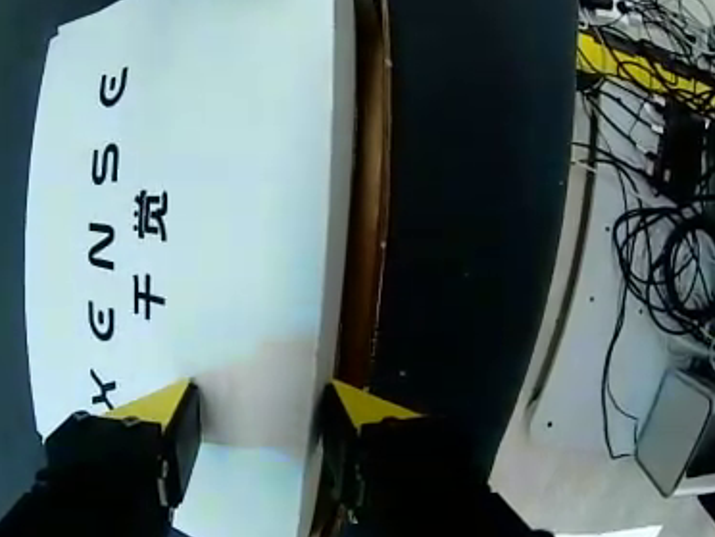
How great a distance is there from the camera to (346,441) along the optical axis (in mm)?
85

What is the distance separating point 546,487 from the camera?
2.927 ft

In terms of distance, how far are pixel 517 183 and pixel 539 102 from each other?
0.03 m

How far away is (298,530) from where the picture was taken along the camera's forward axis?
0.10 meters

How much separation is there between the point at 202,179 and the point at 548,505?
1207 millimetres

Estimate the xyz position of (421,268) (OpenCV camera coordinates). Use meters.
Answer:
(0.023, 0.000, 0.145)

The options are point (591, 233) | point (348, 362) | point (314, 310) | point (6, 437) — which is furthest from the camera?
point (591, 233)

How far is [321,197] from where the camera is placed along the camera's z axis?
0.09m

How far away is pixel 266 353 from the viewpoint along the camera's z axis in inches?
3.61

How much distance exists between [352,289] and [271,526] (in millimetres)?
73

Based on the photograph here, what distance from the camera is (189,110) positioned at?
9.1cm

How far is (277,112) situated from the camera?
0.282 feet

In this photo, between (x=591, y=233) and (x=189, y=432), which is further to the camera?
(x=591, y=233)

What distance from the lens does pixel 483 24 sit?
0.434 feet

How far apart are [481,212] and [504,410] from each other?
76 millimetres

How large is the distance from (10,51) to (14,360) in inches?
8.45

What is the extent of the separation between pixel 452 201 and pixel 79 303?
0.13 meters

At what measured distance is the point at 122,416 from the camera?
7.5cm

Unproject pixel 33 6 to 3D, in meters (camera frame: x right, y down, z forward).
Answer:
(-0.206, -0.177, 0.163)

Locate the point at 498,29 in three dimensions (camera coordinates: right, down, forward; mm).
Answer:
(60, -88, 132)

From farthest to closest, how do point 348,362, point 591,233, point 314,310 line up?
point 591,233
point 348,362
point 314,310

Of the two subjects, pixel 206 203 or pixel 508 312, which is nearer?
pixel 206 203

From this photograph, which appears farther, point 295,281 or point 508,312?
point 508,312
